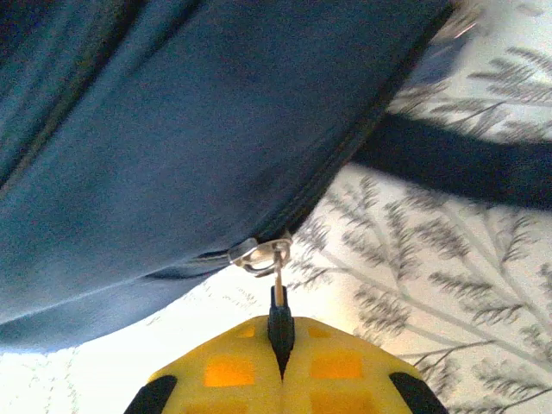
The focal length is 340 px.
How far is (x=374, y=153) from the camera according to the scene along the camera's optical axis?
0.121 m

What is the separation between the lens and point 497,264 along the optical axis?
0.104 meters

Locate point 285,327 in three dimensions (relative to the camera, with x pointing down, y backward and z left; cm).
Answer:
(2.9, -8.0, -0.2)

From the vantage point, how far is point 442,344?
0.349 ft

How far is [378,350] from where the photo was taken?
0.072 meters

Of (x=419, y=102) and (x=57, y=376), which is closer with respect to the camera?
(x=419, y=102)

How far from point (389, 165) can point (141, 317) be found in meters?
0.119

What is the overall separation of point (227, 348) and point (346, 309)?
57 mm

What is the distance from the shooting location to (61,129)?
2.79 inches

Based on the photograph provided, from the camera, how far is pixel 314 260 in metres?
0.124

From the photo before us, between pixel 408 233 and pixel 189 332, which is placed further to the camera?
pixel 189 332

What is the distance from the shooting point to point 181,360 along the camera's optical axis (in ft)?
0.227

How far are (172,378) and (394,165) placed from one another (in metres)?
0.095

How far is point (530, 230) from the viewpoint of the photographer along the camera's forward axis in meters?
0.102

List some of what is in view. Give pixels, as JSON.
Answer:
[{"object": "dark band", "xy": [456, 169]}, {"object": "metal slider", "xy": [259, 254]}, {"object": "backpack", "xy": [173, 130]}]

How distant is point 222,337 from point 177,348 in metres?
0.073

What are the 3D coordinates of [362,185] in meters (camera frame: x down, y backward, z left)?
(-0.008, -0.121, -0.030)

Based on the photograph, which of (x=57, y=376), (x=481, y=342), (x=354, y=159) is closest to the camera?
(x=481, y=342)
